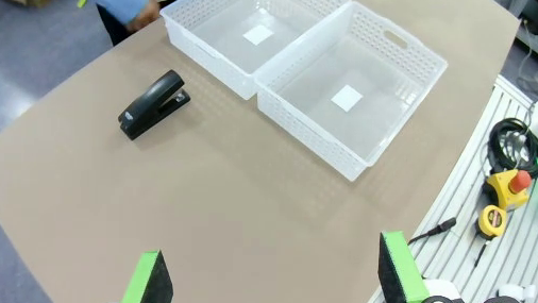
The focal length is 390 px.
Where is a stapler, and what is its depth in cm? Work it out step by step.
Location: (154, 103)
Edge pixels: (120, 127), (183, 83)
Size in the image = √((183 − 120)² + (127 − 83)²) = 77 px
Real size ≈ 11.6 cm
Distance from the camera = focal length × real size / size in the image = 390 × 11.6 / 77 = 58.8 cm
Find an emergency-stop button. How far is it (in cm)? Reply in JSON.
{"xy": [515, 184], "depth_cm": 64.3}
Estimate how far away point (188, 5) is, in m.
0.661
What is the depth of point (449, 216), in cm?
69.3
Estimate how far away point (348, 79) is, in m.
0.668
